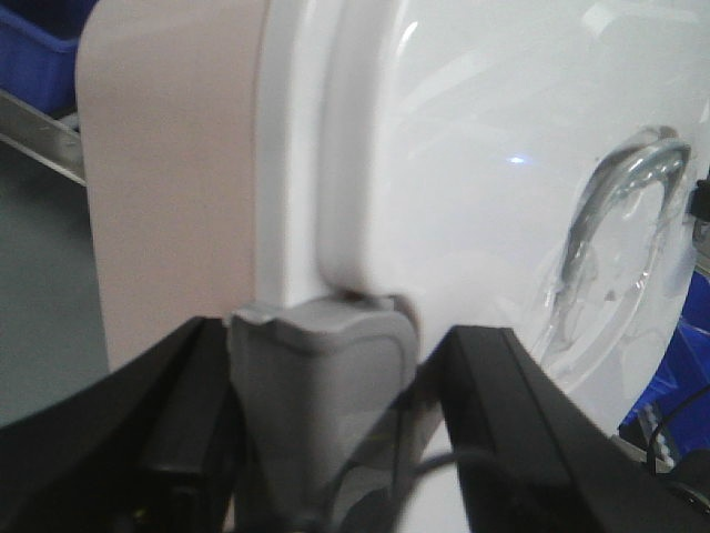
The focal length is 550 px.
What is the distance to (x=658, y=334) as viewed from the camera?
0.971 ft

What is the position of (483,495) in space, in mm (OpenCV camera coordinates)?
(21, 38, 82)

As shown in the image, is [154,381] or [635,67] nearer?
[154,381]

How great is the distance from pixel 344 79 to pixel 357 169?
1.4 cm

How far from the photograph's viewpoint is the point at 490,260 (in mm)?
128

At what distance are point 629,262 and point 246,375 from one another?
0.170 metres

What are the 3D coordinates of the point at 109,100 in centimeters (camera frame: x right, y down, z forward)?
(-4.8, -2.9, 11.4)

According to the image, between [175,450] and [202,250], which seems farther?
[202,250]

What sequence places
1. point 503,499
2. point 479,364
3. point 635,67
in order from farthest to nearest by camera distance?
point 635,67 → point 479,364 → point 503,499

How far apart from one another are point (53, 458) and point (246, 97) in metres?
0.059

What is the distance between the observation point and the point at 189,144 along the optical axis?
0.336ft

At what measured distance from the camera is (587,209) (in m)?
0.161

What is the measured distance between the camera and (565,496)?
0.064 m

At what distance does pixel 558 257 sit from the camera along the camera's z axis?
160 mm

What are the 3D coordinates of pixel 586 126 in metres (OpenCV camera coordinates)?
(0.062, -0.029, 0.140)

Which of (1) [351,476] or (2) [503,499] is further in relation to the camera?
(1) [351,476]

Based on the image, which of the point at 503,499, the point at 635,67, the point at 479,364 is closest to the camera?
the point at 503,499

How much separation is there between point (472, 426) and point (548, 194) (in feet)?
0.246

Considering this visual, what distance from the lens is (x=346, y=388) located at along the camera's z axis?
0.092 metres

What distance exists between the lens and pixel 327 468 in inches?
3.84

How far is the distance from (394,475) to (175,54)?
95 mm

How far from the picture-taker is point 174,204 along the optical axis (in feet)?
0.363
